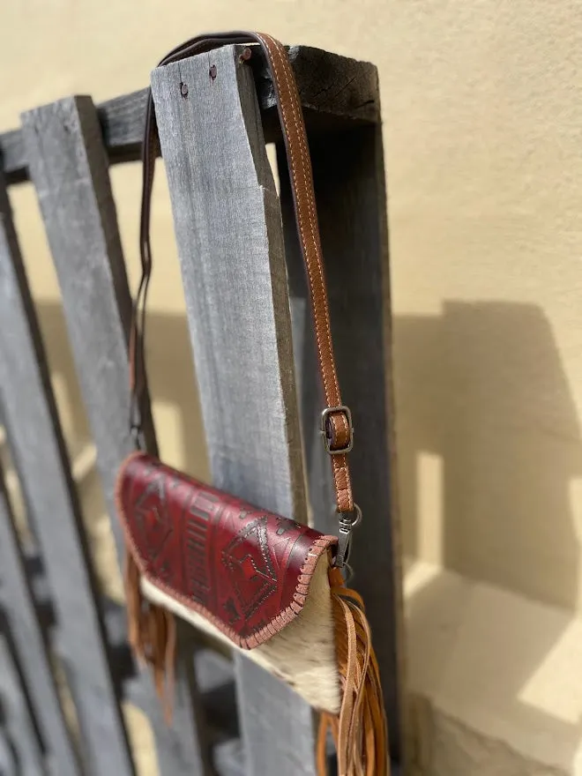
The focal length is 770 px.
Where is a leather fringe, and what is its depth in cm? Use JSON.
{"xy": [151, 635], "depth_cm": 89.1}
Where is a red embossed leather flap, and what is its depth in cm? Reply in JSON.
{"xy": [216, 549], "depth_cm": 66.7}
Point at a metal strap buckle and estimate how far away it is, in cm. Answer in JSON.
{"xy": [346, 535], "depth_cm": 59.5}
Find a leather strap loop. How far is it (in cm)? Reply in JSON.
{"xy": [306, 240], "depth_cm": 58.2}
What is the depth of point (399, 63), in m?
0.794
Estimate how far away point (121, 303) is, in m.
0.765
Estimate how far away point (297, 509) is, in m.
0.660
